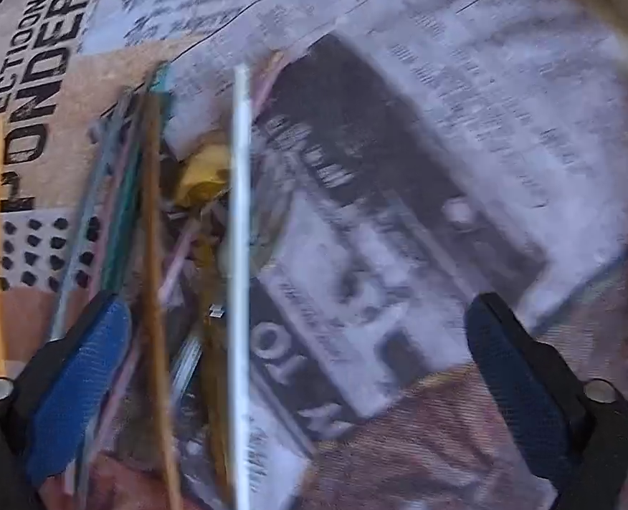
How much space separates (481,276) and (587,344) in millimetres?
65

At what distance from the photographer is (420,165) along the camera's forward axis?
0.206 meters

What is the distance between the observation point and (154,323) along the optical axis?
19.2 centimetres

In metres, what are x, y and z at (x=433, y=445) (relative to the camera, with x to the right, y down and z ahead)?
(0.051, 0.083, 0.173)

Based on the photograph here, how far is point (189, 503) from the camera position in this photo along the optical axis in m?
0.172

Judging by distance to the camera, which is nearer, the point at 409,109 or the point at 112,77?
the point at 409,109

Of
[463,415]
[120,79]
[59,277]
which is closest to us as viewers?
[463,415]

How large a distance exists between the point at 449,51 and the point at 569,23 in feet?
0.315

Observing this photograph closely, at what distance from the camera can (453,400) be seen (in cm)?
17.8

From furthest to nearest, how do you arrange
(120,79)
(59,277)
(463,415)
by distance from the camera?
(120,79) > (59,277) > (463,415)

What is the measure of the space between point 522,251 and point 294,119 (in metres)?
0.130

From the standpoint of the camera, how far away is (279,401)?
183mm

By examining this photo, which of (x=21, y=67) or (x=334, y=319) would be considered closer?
(x=334, y=319)

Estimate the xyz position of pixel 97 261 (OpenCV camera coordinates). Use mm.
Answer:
(-108, 6, 203)

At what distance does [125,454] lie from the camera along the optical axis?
179 mm

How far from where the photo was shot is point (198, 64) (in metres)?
0.233

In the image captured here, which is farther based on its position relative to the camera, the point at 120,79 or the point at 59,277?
the point at 120,79

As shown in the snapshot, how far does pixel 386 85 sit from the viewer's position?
217 millimetres

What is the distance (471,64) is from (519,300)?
0.428 feet

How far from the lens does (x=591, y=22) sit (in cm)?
22.3

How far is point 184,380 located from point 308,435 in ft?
0.194

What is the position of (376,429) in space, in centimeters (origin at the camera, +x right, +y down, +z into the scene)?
(2.6, 7.5, 17.7)

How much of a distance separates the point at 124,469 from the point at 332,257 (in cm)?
14.1
